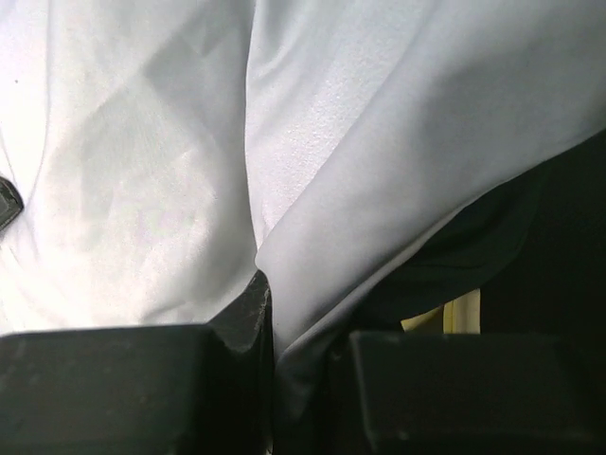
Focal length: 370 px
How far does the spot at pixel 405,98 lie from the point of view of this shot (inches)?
3.6 in.
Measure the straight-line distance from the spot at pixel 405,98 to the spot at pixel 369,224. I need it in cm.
3.2 cm.
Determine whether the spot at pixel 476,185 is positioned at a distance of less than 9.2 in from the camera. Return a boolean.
True
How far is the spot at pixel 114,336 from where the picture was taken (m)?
0.034 m.
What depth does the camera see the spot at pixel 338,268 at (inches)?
3.5 in.
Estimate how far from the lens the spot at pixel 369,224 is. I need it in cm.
9.1 cm.
